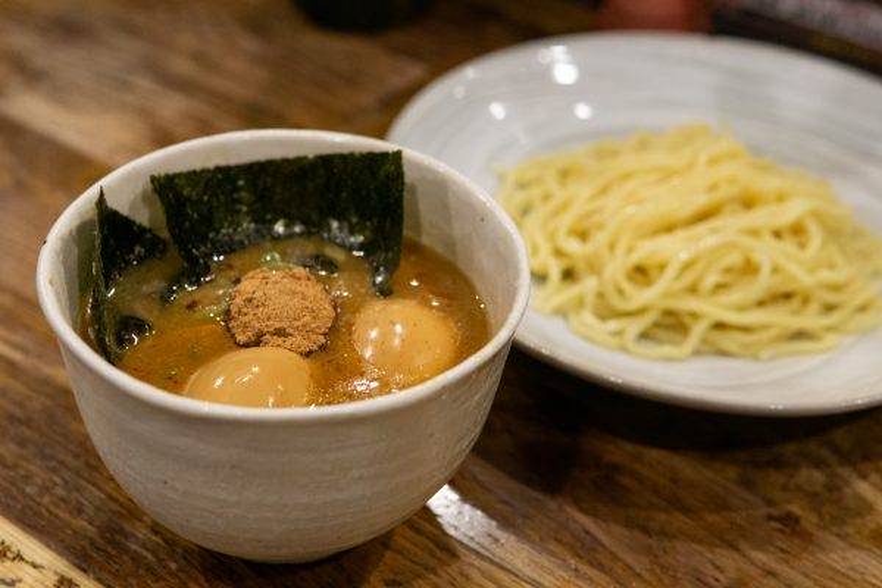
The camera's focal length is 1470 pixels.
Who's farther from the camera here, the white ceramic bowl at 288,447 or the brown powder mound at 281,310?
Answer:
brown powder mound
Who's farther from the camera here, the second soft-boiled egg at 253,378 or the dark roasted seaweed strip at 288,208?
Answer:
dark roasted seaweed strip
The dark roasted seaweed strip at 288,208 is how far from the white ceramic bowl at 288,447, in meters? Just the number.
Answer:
0.132
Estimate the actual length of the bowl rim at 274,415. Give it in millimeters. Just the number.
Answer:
135
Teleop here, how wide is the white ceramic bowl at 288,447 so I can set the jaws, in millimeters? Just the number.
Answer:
126
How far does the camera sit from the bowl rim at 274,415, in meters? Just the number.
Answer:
0.398
